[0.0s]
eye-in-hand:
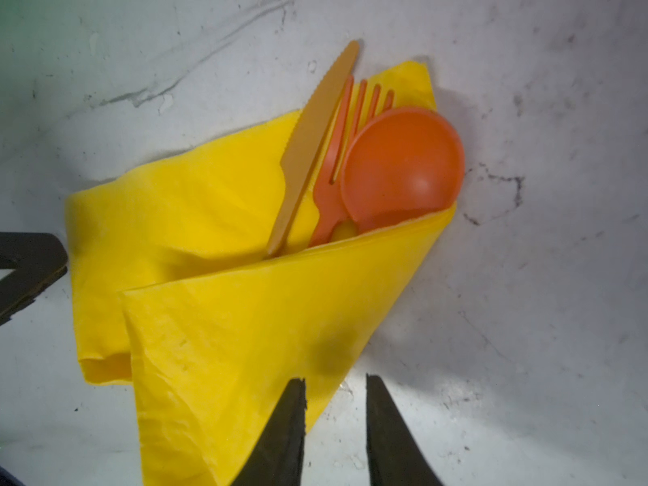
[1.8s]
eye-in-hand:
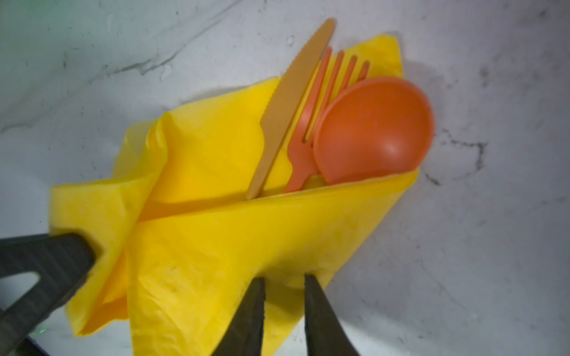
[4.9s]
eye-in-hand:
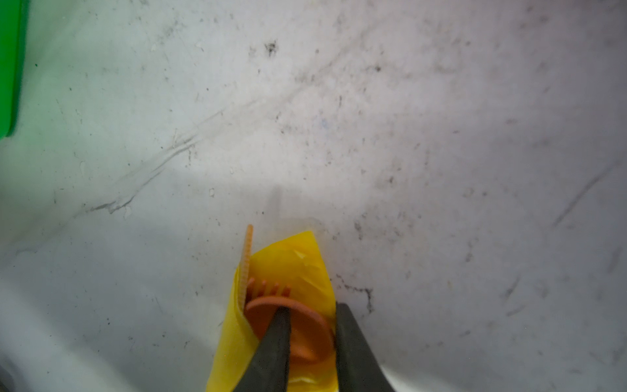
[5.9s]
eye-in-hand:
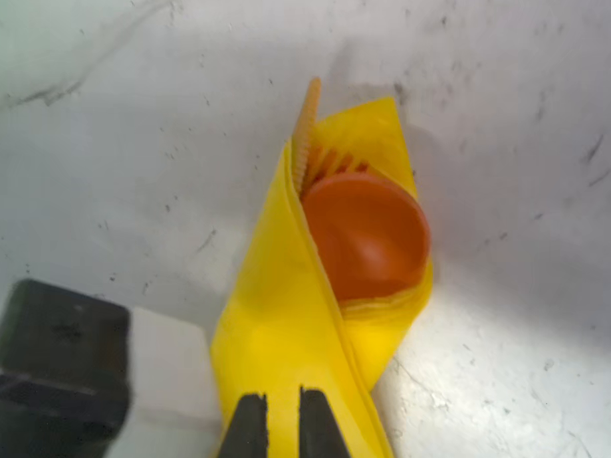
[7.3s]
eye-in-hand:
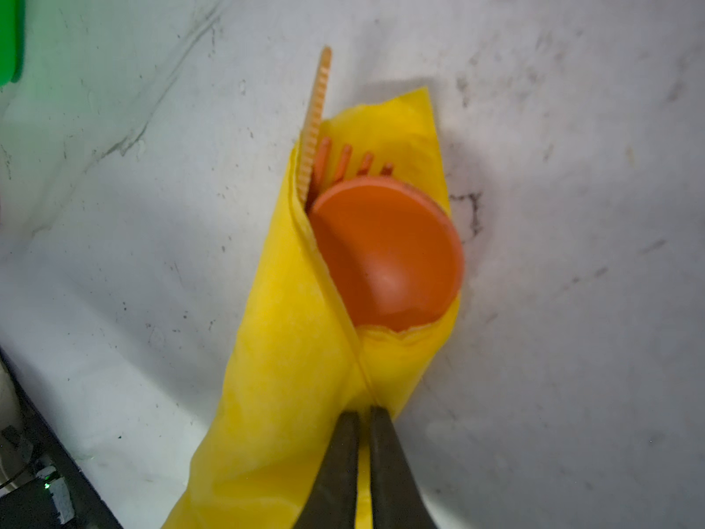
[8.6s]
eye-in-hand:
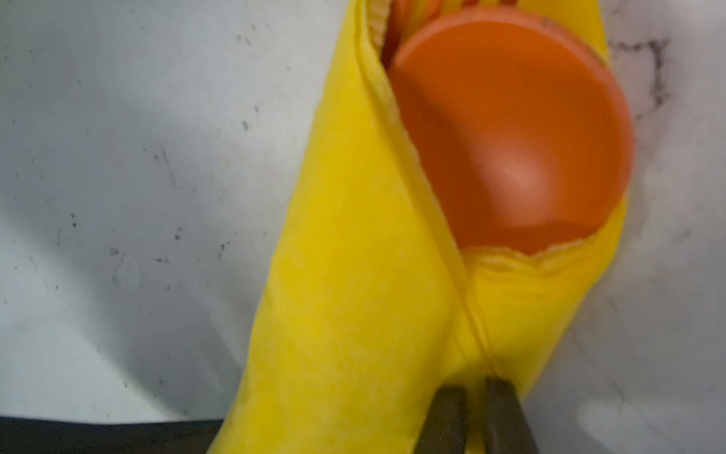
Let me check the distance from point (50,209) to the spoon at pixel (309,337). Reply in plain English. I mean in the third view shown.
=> They're about 24.3 cm apart.
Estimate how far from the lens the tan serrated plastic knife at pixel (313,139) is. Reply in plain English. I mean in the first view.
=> Maybe 11.0 cm.
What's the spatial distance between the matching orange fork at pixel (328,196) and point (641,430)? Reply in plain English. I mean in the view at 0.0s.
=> It comes to 13.7 cm.
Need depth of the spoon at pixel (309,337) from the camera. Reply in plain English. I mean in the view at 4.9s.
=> Its depth is about 8.9 cm.
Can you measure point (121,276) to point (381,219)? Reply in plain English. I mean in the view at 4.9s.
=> It comes to 18.3 cm.
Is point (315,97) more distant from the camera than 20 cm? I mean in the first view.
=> No.
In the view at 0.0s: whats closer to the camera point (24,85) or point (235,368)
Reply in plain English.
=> Point (235,368) is the nearer one.
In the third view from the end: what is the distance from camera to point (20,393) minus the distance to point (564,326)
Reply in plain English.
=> -5.8 cm.
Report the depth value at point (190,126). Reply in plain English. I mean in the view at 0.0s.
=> Roughly 13.2 cm from the viewpoint.
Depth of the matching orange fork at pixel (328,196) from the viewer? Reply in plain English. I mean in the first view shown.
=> I'd estimate 11.1 cm.
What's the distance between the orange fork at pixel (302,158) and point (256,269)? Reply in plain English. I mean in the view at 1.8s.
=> They're about 5.4 cm apart.
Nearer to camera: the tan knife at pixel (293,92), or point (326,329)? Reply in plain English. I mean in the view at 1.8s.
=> Point (326,329) is closer.
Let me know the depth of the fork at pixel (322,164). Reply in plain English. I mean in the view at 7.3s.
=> It's 7.3 cm away.
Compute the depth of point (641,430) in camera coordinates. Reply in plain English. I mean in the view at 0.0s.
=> That's 9.3 cm.
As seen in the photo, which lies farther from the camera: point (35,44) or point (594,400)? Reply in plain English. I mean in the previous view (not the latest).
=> Looks like point (35,44).
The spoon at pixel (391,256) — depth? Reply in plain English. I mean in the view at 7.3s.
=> Its depth is about 7.7 cm.
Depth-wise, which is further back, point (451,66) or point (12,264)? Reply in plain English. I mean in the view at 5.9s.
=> Point (12,264) is the farther one.
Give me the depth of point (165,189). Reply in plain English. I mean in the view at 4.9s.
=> Approximately 13.0 cm.
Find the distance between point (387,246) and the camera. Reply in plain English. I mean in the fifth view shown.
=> I'd say 7.6 cm.
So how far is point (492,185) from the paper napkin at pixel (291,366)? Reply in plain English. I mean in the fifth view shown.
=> ~6.7 cm
